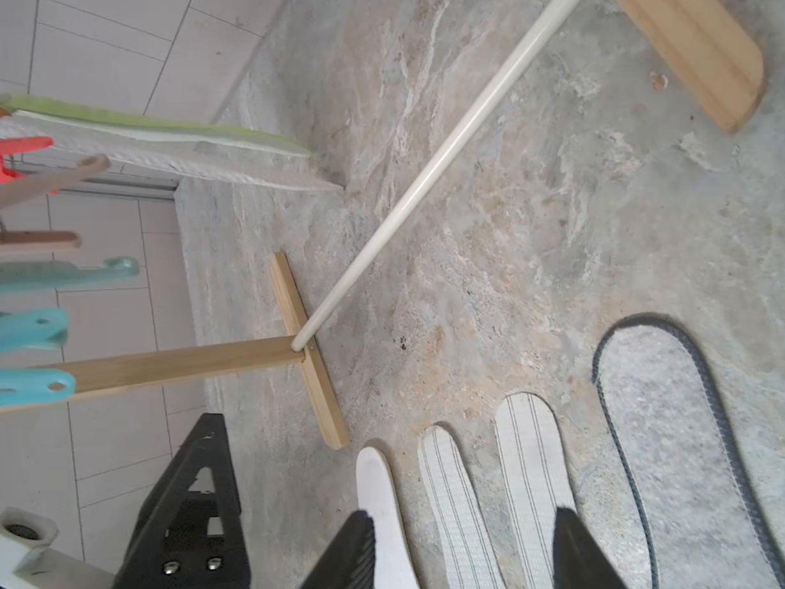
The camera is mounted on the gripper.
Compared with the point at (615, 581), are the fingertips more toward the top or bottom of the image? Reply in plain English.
The fingertips are nearer the top of the image than the point at (615, 581).
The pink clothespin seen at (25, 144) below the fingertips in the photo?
No.
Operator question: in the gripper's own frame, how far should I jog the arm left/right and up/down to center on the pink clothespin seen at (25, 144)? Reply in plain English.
It's 23.1 centimeters to the left and 4.8 centimeters up in the gripper's frame.
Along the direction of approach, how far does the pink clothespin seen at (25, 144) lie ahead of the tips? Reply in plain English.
About 17.0 centimeters.
